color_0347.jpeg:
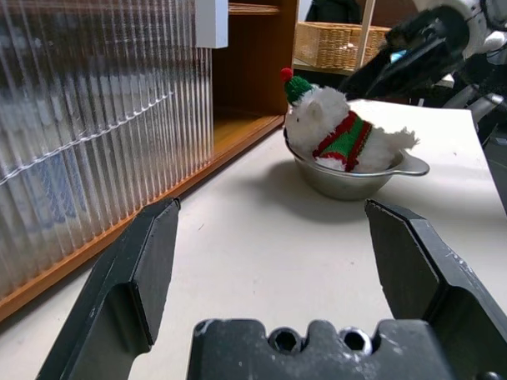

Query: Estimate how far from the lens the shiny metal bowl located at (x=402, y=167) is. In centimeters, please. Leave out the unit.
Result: 29.9
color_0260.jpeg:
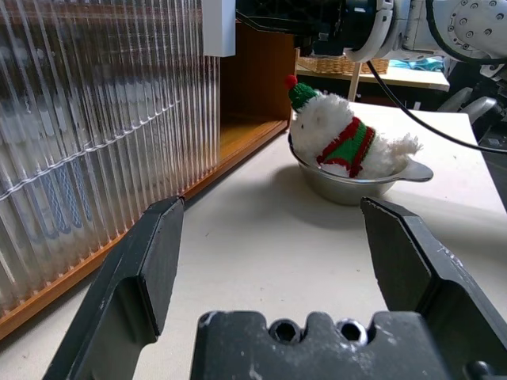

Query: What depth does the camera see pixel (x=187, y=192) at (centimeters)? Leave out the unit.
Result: 29.1
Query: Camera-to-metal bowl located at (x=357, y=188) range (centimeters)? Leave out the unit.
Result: 28.9
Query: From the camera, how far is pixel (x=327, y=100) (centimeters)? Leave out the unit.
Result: 30.4
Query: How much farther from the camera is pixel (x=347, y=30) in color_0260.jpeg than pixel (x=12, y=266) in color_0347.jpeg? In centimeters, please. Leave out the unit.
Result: 8.0
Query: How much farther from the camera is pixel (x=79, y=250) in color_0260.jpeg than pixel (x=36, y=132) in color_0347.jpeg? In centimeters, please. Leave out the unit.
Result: 2.7
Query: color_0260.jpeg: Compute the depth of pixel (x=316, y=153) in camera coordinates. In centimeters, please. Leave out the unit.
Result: 32.2
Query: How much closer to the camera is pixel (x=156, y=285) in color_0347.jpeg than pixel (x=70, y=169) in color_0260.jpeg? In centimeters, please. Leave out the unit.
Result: 10.2
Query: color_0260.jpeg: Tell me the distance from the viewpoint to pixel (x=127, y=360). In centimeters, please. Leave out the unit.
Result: 6.8
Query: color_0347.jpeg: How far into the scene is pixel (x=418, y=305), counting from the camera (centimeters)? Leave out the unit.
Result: 7.6
